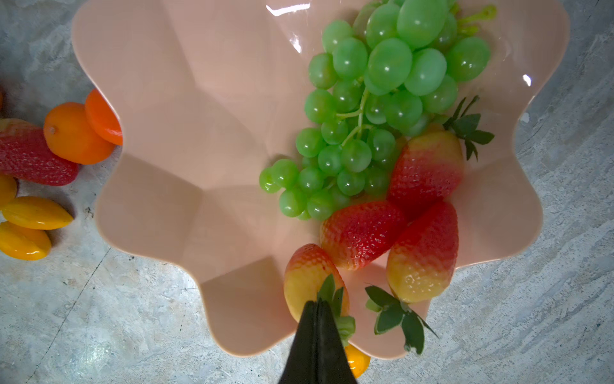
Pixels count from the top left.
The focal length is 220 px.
- At what distance from the camera does the spot at pixel (554, 247) appear, in cm? Digits only.
= 18.6
- Please tell me whether the spot at pixel (118, 135) or the spot at pixel (105, 12) is farther from the camera.
= spot at pixel (118, 135)
- Next: the spot at pixel (212, 267) or the spot at pixel (346, 364), which is closer to the camera?
= spot at pixel (346, 364)
- I need to know: is the spot at pixel (161, 91) over 20 cm from the camera? (yes/no)
= No.
- Looking at this photo, what's the depth of the spot at pixel (299, 194), in cm? Digits only.
= 14.3
- The spot at pixel (346, 364) and the spot at pixel (299, 194): distance, in cm? Digits only.
= 9.3
